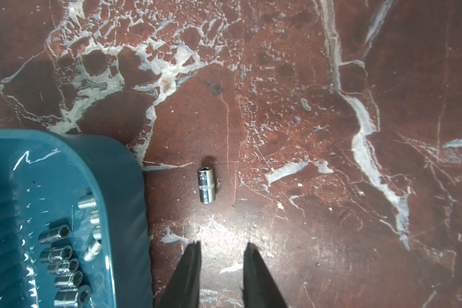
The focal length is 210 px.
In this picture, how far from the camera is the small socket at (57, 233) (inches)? The depth is 7.8 inches.
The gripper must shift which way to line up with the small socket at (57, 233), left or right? For the small socket at (57, 233), it's left.
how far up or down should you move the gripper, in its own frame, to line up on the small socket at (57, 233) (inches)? It's 3.2 inches down in the gripper's frame.
